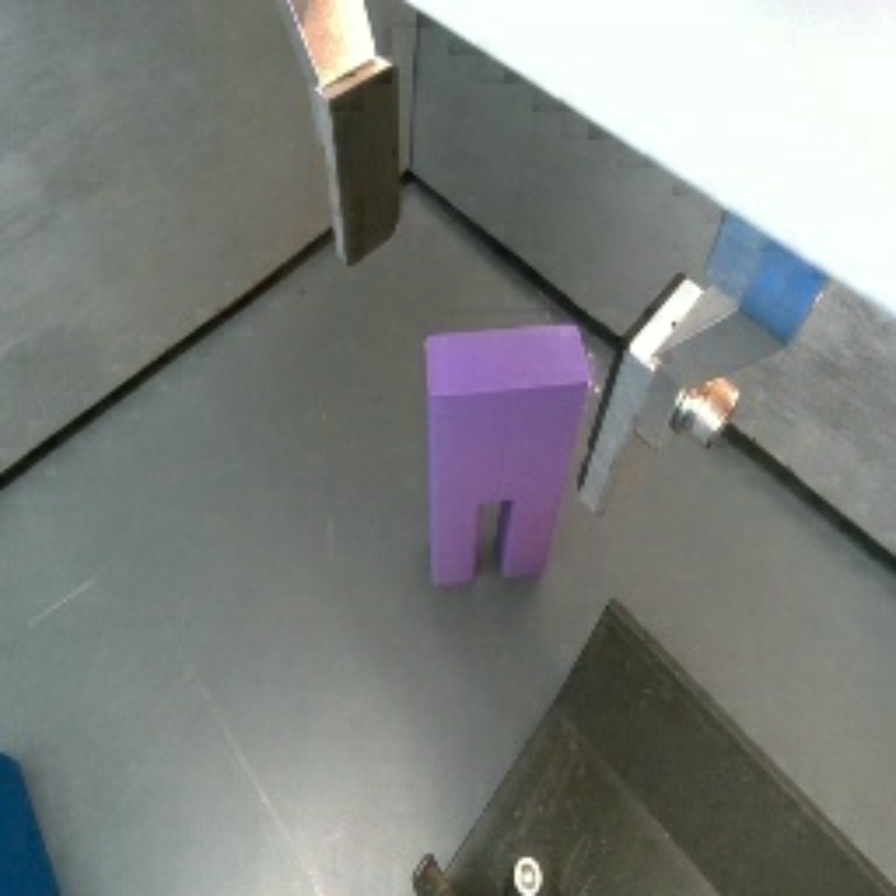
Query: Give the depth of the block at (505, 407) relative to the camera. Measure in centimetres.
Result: 17.9
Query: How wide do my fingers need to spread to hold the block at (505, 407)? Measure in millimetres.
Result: 50
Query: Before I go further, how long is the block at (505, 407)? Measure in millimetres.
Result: 99
